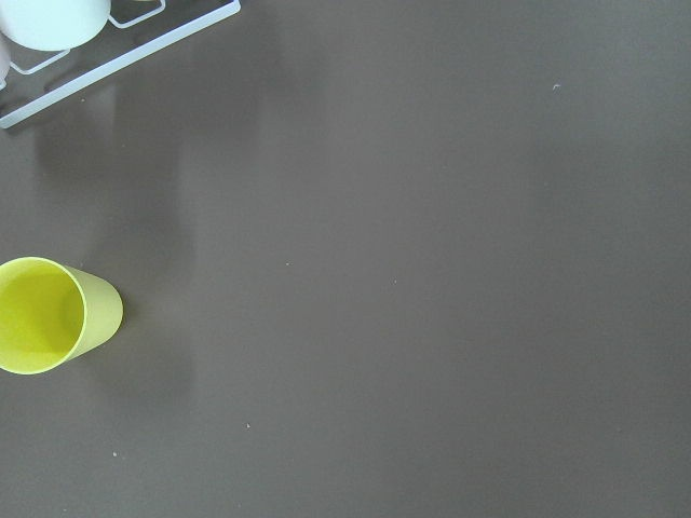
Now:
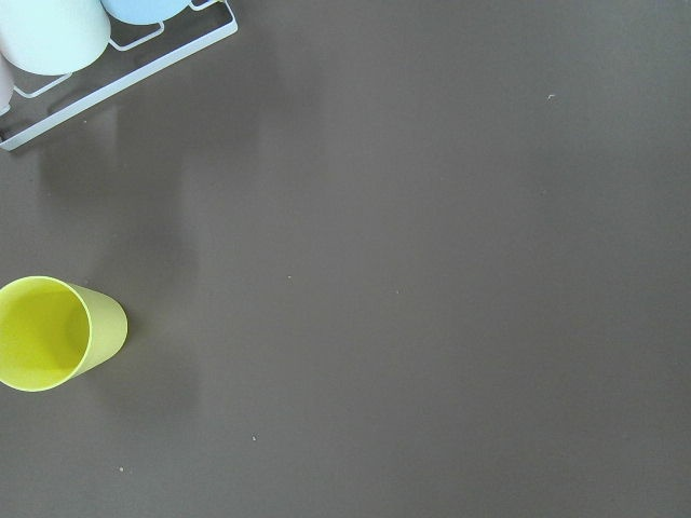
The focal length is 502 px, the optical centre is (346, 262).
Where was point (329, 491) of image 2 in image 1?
[324, 480]
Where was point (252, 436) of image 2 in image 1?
[247, 423]
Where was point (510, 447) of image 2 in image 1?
[506, 439]
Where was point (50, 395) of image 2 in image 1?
[42, 378]
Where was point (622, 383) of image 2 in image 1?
[620, 377]
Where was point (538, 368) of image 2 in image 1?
[536, 361]
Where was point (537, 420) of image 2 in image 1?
[534, 412]
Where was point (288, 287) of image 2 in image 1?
[287, 274]
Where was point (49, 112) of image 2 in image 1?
[45, 90]
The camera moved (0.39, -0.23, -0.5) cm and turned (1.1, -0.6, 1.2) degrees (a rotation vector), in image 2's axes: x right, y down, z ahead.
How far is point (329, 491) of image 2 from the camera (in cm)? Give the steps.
In image 1: (324, 480)
Lens distortion: small
Without the rotation = (324, 480) rotated by (-1.1, 0.6, -1.2) degrees = (334, 492)
Parallax in x = 334 - 329 = 5 px, too small to triangulate
Depth ~ 39.5 cm
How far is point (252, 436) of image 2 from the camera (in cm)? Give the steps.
In image 1: (247, 423)
Lens distortion: small
Without the rotation = (247, 423) rotated by (-1.1, 0.6, -1.2) degrees = (255, 435)
Parallax in x = 255 - 252 = 3 px, too small to triangulate
Depth ~ 39.8 cm
